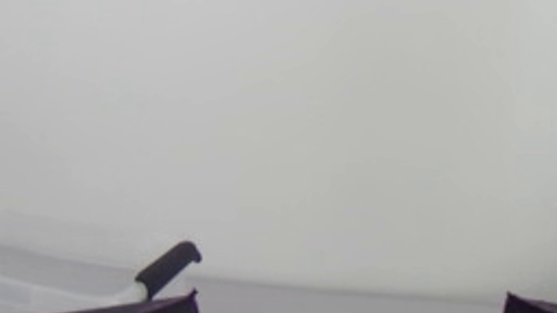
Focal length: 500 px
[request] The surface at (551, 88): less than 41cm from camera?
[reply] no
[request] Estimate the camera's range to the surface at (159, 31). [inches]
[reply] About 31.9in.
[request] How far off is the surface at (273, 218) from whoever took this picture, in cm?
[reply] The surface at (273, 218) sits about 81.4cm away.
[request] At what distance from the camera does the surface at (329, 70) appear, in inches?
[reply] Close to 30.6in.
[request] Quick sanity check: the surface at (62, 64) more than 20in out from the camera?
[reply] yes
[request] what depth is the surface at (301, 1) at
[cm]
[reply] 77.1cm or so.
